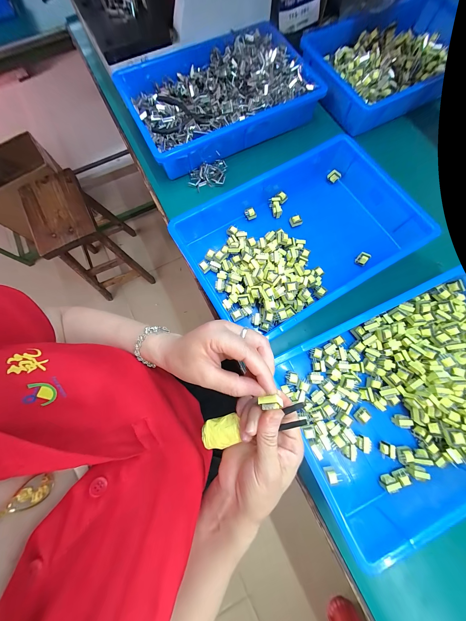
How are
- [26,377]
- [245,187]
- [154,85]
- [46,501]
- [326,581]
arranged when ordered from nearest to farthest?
[46,501], [26,377], [245,187], [154,85], [326,581]

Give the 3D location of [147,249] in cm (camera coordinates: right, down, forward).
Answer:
(-50.4, -36.3, 120.9)

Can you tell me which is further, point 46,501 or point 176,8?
point 176,8

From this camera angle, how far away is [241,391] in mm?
194

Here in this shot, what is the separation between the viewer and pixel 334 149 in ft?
1.23

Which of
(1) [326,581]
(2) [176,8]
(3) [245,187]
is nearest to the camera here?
(3) [245,187]

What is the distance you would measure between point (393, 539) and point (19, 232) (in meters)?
1.60

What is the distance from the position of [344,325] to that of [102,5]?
73.4 centimetres

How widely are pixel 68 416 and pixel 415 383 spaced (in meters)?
0.41

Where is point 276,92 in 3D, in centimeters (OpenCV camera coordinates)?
(8.5, -43.2, 40.5)

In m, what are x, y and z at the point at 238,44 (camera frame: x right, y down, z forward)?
(0.011, -0.551, 0.424)

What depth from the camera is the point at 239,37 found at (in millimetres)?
420

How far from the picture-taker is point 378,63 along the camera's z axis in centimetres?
42.3

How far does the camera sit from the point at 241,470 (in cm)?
20.2

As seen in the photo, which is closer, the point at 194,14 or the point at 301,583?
the point at 194,14

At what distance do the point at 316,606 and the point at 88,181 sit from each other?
243.5cm

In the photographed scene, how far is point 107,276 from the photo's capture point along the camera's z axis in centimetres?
98.7

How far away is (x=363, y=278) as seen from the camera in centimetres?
30.3

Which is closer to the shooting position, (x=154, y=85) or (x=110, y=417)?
(x=110, y=417)

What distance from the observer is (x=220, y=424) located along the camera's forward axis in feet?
0.77

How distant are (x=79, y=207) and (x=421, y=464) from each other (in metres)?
1.09

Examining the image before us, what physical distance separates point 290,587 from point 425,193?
5.139ft

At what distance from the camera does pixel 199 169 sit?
1.369 ft
